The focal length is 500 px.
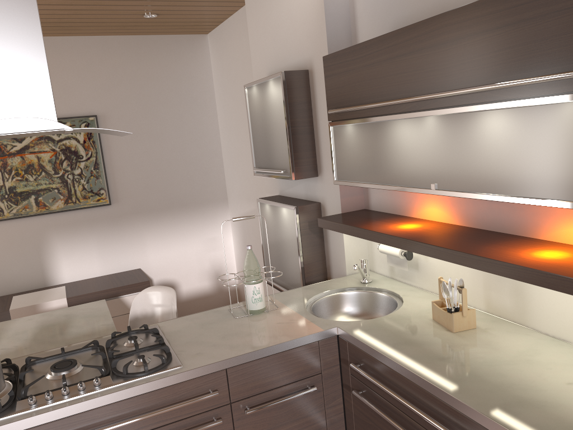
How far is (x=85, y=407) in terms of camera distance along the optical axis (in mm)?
1668

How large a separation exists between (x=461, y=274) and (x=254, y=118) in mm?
1650

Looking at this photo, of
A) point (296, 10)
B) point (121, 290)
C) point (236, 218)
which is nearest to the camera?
point (236, 218)

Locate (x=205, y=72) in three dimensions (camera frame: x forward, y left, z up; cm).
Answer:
(473, 78, 136)

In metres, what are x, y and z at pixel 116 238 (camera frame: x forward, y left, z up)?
(4.55, 1.56, -0.21)

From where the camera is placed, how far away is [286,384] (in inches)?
78.4

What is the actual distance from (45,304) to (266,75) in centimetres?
245

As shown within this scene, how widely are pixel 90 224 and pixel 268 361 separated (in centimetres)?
306

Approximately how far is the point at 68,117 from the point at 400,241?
3.38 m

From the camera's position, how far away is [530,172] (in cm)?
140

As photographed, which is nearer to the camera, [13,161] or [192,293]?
[13,161]

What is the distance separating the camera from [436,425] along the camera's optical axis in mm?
1509

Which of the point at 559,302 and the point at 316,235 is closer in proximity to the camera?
the point at 559,302

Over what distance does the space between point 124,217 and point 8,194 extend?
37.6 inches

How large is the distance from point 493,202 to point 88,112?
11.8 feet

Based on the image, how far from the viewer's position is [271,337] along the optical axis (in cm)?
203

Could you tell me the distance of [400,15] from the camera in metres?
2.23

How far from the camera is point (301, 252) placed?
287cm

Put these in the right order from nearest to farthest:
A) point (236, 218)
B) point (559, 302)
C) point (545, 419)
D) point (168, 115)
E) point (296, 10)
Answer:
point (545, 419) < point (559, 302) < point (236, 218) < point (296, 10) < point (168, 115)

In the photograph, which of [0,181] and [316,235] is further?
[0,181]

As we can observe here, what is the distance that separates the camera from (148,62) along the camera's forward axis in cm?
451

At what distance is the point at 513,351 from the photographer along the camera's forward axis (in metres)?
1.70

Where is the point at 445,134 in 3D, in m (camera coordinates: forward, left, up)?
(1.67, -0.53, 0.27)
